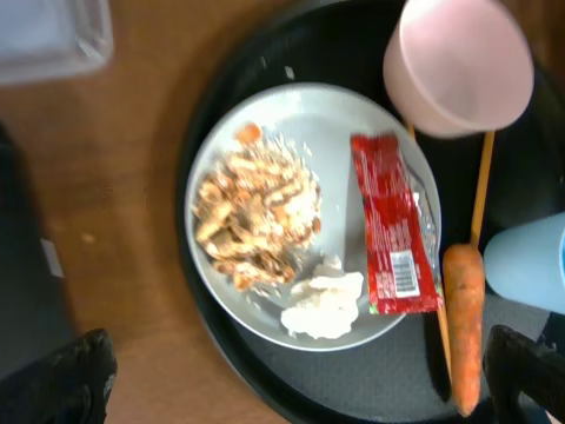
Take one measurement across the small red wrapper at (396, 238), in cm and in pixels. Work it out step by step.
Actual span ≈ 13.5 cm
Opposite edges: (384, 134), (405, 312)
Span in the image = √((405 - 384)² + (312 - 134)²) = 179 px
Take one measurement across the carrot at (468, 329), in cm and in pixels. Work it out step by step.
Actual span ≈ 2.2 cm
Opposite edges: (449, 331), (480, 329)
Span in the image = √((480 - 449)² + (331 - 329)²) = 31 px
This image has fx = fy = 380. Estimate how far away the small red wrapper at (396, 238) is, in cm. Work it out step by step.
Distance = focal length · actual span / span in the image = 380 · 13.5 / 179 = 28.7 cm
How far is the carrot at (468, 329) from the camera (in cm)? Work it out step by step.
Distance = focal length · actual span / span in the image = 380 · 2.2 / 31 = 27.0 cm
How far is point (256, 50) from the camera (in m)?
0.285
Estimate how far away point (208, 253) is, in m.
0.244
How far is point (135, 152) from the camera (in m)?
0.264
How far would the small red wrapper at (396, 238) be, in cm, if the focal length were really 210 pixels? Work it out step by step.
Distance = focal length · actual span / span in the image = 210 · 13.5 / 179 = 15.8 cm
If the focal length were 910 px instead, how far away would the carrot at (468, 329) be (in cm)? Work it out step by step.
Distance = focal length · actual span / span in the image = 910 · 2.2 / 31 = 64.6 cm
